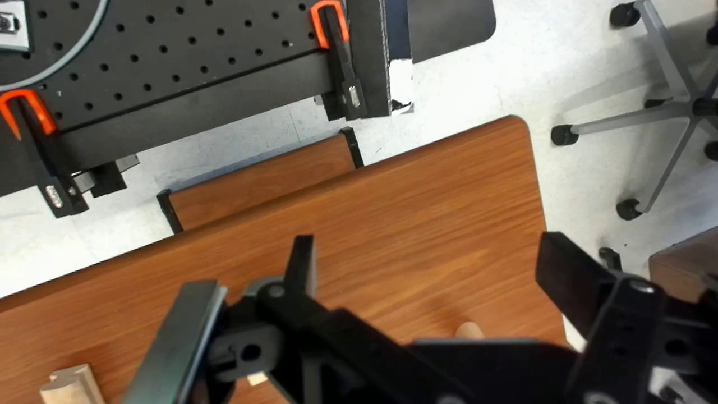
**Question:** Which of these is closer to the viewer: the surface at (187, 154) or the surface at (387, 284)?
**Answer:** It's the surface at (387, 284).

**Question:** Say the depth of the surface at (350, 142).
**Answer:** I'd estimate 1102 mm.

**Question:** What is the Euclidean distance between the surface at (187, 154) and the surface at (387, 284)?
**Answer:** I get 823 mm.

